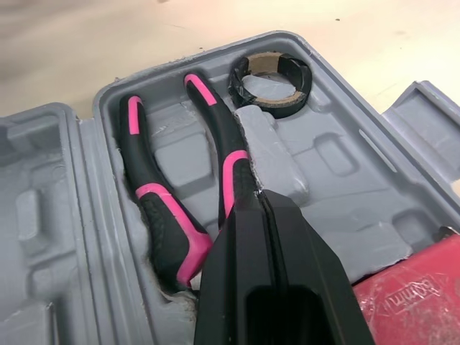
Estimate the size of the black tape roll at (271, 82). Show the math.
Physical span ≈ 4.4 cm
Edge pixels: (231, 70), (308, 94)
Apparent span = √((308 - 231)² + (94 - 70)²) = 81 px
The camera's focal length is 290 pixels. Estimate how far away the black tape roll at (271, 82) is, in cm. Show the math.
Distance = focal length × physical span / apparent span = 290 × 4.4 / 81 = 15.8 cm
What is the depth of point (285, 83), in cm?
15.7
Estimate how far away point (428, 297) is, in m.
0.088
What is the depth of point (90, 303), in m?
0.097
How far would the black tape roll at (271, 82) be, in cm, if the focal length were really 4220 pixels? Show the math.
Distance = focal length × physical span / apparent span = 4220 × 4.4 / 81 = 229.2 cm
